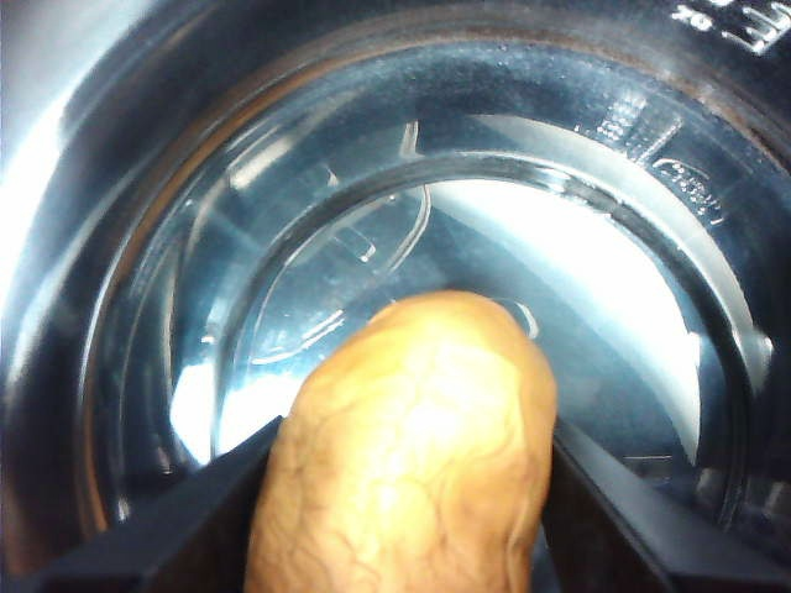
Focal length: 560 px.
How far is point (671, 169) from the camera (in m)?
0.129
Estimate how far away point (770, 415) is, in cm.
13.1
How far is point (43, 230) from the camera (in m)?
0.116
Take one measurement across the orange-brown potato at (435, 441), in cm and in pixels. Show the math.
Real size: about 4.5 cm
Edge pixels: (274, 441), (551, 441)
Apparent size = 551 - 274 = 277 px
